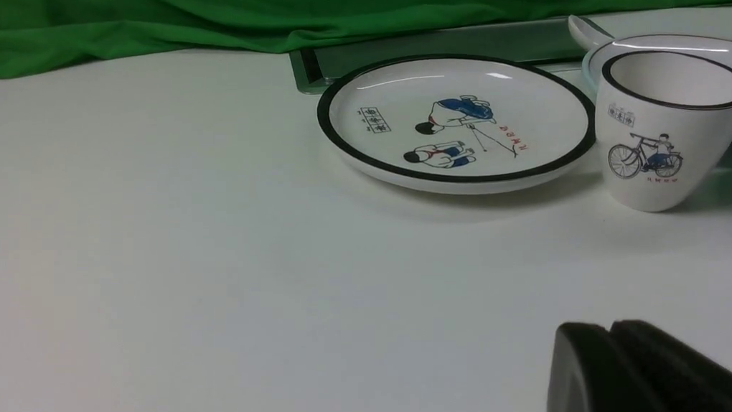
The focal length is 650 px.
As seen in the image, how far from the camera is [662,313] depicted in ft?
1.087

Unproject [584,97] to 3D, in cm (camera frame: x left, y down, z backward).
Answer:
(-15.7, -7.8, -47.1)

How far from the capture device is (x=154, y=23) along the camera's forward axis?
0.602m

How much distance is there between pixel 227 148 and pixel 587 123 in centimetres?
25.4

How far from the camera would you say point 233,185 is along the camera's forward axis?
1.409 feet

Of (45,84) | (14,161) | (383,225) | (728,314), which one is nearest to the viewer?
(728,314)

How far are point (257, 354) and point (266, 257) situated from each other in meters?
0.074

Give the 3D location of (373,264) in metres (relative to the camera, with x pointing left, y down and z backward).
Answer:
(-0.004, 0.033, -0.362)

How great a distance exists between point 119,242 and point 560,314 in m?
0.250

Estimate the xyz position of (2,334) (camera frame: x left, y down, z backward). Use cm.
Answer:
(17.9, 6.3, -31.8)

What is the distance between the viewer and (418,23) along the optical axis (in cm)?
61.9

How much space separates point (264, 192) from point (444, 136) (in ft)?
0.447

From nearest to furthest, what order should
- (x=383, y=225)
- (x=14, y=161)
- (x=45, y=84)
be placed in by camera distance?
(x=383, y=225) < (x=14, y=161) < (x=45, y=84)

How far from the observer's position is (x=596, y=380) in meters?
0.095

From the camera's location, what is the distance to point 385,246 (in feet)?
1.233

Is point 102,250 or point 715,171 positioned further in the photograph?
point 715,171

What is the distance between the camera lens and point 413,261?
0.365 meters

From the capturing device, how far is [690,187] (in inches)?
14.87

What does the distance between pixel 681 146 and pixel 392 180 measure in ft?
0.526

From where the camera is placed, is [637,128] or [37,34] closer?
[637,128]

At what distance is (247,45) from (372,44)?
0.390 ft

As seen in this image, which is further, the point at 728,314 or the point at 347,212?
the point at 347,212

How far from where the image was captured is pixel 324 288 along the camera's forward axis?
1.136 feet
